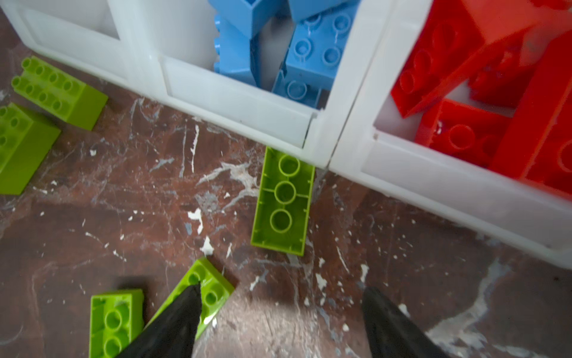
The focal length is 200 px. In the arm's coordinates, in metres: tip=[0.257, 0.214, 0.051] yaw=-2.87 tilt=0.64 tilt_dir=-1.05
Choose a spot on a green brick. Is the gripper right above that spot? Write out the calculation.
Green brick: at (283, 206)
Going straight down, the gripper lands at: (288, 269)
Offset right in the image ≈ 0.000 m
Offset up in the image ≈ 0.040 m
Image right, in the arm's axes = (cos(yaw), sin(yaw)) = (cos(-2.87), sin(-2.87)) = (-0.963, -0.268)
Image up, in the arm's axes = (-sin(yaw), cos(yaw)) = (0.268, -0.963)
Move = offset right × image right + offset up × image up = 0.000 × (-0.963, -0.268) + 0.040 × (0.268, -0.963) = (0.011, -0.039) m
Goal = tip + move = (0.257, 0.214) + (0.011, -0.039) = (0.268, 0.175) m
Distance to move = √(0.011² + (-0.039)²) = 0.041 m
Lined up (within 0.02 m)? 0.041 ≥ 0.02, so no
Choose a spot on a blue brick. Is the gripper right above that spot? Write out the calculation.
Blue brick: at (237, 50)
Going straight down, the gripper lands at: (288, 269)
Offset right in the image ≈ -0.024 m
Offset up in the image ≈ 0.127 m
Image right, in the arm's axes = (cos(yaw), sin(yaw)) = (cos(-2.87), sin(-2.87)) = (-0.963, -0.268)
Image up, in the arm's axes = (-sin(yaw), cos(yaw)) = (0.268, -0.963)
Move = offset right × image right + offset up × image up = -0.024 × (-0.963, -0.268) + 0.127 × (0.268, -0.963) = (0.057, -0.116) m
Goal = tip + move = (0.257, 0.214) + (0.057, -0.116) = (0.314, 0.098) m
Distance to move = √(0.057² + (-0.116)²) = 0.129 m
Lined up (within 0.02 m)? 0.129 ≥ 0.02, so no
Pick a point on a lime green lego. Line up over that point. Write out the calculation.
Lime green lego: at (56, 91)
Going straight down, the gripper lands at: (288, 269)
Offset right in the image ≈ -0.180 m
Offset up in the image ≈ 0.127 m
Image right, in the arm's axes = (cos(yaw), sin(yaw)) = (cos(-2.87), sin(-2.87)) = (-0.963, -0.268)
Image up, in the arm's axes = (-sin(yaw), cos(yaw)) = (0.268, -0.963)
Move = offset right × image right + offset up × image up = -0.180 × (-0.963, -0.268) + 0.127 × (0.268, -0.963) = (0.207, -0.074) m
Goal = tip + move = (0.257, 0.214) + (0.207, -0.074) = (0.464, 0.140) m
Distance to move = √(0.207² + (-0.074)²) = 0.220 m
Lined up to begin with (within 0.02 m)? 0.220 ≥ 0.02, so no
